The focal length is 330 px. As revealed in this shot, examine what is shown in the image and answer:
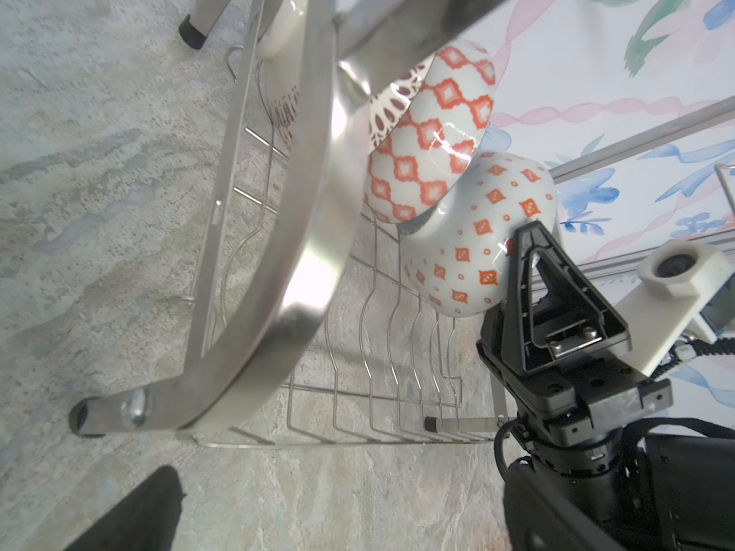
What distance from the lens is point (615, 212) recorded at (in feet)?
2.231

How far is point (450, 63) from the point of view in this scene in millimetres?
187

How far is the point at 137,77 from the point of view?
188 millimetres

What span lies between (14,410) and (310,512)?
17.1 cm

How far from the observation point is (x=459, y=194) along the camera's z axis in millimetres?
212

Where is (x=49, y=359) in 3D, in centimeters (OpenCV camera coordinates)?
(-13.4, 3.3, 12.9)

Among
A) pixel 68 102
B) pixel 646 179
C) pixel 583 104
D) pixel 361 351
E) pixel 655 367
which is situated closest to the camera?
pixel 68 102

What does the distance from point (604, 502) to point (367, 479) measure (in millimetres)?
163

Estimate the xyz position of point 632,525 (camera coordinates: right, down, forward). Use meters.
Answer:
(0.174, 0.155, 0.228)

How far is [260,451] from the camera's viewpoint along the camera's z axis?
0.197 m

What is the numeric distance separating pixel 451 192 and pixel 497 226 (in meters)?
0.034

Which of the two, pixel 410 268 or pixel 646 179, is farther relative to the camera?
pixel 646 179

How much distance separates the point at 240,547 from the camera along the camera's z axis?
0.175 meters

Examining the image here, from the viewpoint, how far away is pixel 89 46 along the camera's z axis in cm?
17.2

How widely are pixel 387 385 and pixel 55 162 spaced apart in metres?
0.279

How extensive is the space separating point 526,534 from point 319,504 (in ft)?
0.600

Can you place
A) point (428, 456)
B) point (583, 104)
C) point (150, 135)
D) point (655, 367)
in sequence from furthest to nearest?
point (583, 104) > point (428, 456) > point (655, 367) > point (150, 135)

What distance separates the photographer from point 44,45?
155 mm

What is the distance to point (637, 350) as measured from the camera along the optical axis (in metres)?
0.213

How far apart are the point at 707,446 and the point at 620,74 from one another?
1.407 ft

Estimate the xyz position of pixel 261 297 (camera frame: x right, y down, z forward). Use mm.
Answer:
(-20, 4, 60)

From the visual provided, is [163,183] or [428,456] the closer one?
[163,183]

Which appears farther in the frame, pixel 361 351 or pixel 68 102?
pixel 361 351
